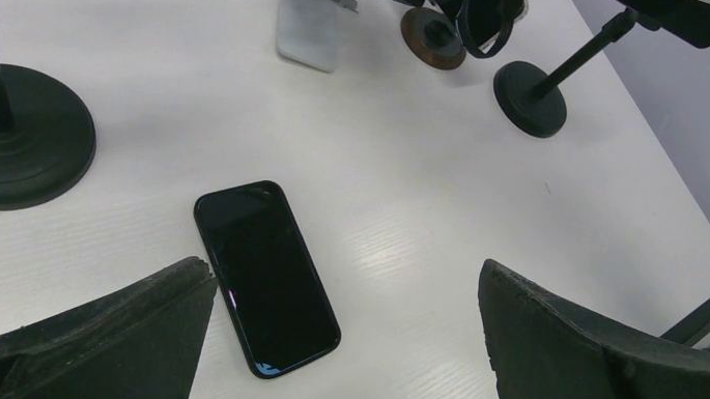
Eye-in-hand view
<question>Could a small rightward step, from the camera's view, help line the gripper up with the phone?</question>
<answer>No.</answer>
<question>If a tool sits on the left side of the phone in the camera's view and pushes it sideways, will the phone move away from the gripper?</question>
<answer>No.</answer>
